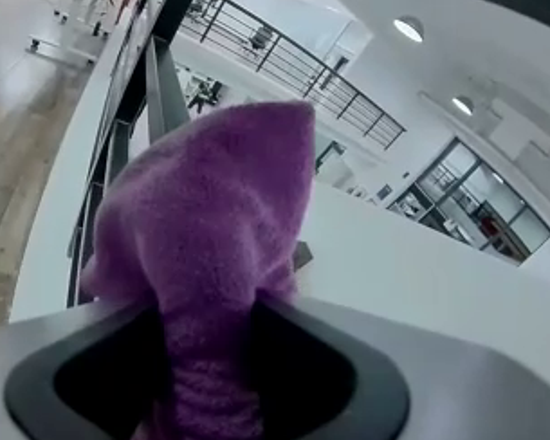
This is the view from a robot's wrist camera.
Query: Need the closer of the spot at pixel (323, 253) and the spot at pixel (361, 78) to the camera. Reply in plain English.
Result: The spot at pixel (323, 253) sits closer.
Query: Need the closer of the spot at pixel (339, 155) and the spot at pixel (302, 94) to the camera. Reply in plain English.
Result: The spot at pixel (302, 94) sits closer.
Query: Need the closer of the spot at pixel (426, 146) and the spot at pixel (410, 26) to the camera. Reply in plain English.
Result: The spot at pixel (410, 26) sits closer.
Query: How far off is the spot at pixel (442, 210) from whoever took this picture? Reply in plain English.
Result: It's about 21.6 ft away.
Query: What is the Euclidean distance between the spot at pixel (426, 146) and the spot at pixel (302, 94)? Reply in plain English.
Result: Around 12.1 ft, point to point.
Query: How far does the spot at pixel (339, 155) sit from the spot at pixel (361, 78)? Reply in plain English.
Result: The distance is about 10.1 ft.
